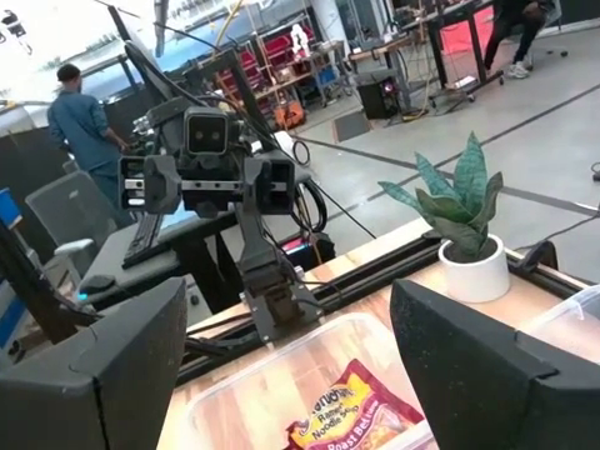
Q: Does the packet at (360, 414) lie on the left-hand or right-hand side of the gripper?
A: Right
Q: Determine if the end effector, advanced 120mm along its pointing direction, would still be short of the packet at (360, 414).
A: Yes
